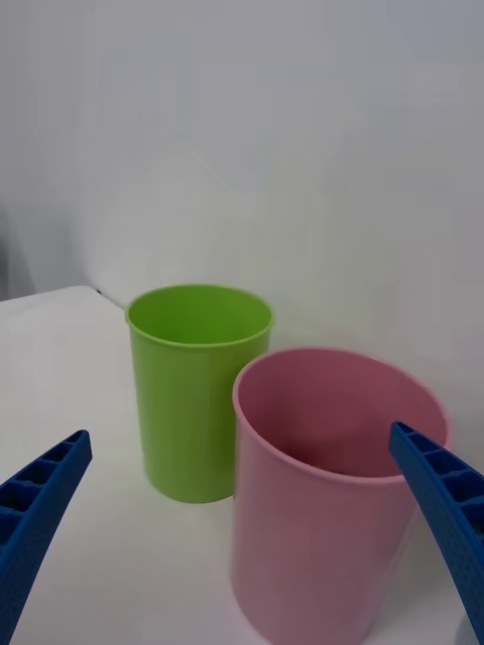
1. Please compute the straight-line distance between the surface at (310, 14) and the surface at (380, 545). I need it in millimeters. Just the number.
515
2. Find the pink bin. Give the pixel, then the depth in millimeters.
(314, 544), 272 mm
